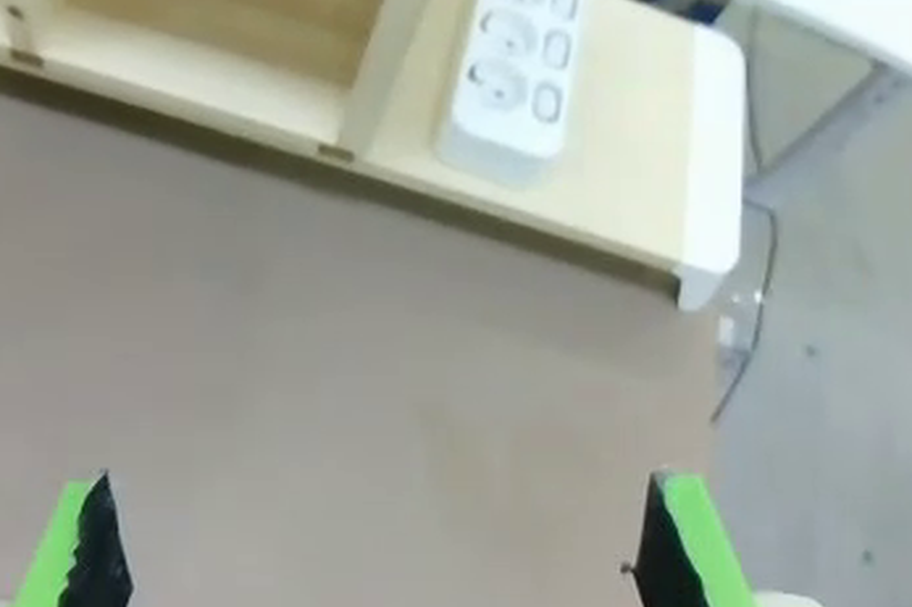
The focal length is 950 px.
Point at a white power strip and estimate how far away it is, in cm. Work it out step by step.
Position in the image: (505, 124)
Opposite edges: (466, 42), (573, 69)
Size in the image = √((573 − 466)² + (69 − 42)²) = 110 px
Physical size ≈ 6.8 cm
Depth = focal length × physical size ÷ size in the image = 950 × 6.8 ÷ 110 = 58.7 cm
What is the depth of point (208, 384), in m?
0.534
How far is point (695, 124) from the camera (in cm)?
62.0
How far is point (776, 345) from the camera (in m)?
1.665
